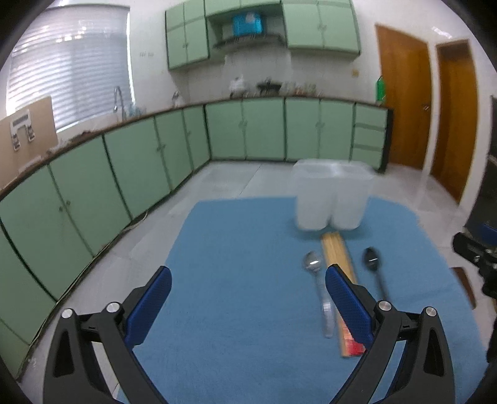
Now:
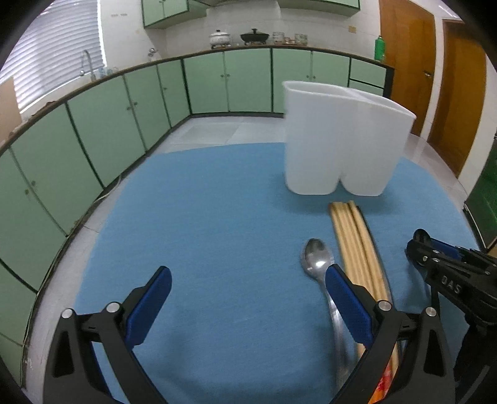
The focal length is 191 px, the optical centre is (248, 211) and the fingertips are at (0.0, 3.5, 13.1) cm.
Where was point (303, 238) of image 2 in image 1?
[304, 254]
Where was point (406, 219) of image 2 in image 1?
[375, 242]
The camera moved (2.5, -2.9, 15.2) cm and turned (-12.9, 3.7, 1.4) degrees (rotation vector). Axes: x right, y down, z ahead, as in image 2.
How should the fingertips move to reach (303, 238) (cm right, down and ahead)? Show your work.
Match in image 1: (304, 254)
Lens distortion: small
With the camera's turn undone = (304, 254) rotated by (12.9, -3.7, -1.4) degrees = (290, 209)
Shift in y = 209 - 238 = -29 px
Pixels from centre = 209 - 211 = -2 px
Depth = (focal length * move down - pixels from centre * move ahead) / shift = (191 * (-2.9) - (-2) * 15.2) / (-29) = (-553.9 - (-30.4)) / (-29) = -523.5 / (-29) = 18.1 cm
Right of the camera ~ 5.5 cm
Down from the camera ~ 2.7 cm
From the fingertips = (right, down, depth) - fingertips = (5.5, 2.7, 18.1) - (0.0, 3.5, 13.1) = (5.5, -0.8, 5.0) cm
Between the fingers? no
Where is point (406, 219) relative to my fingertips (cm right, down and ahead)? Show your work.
Match in image 1: (375, 242)
Lens distortion: too large to triangulate
Depth ~ 18.6 cm
Right of the camera ~ 20.8 cm
Down from the camera ~ 1.1 cm
From the fingertips = (right, down, depth) - fingertips = (20.8, 1.1, 18.6) - (0.0, 3.5, 13.1) = (20.8, -2.4, 5.5) cm
Between the fingers? no
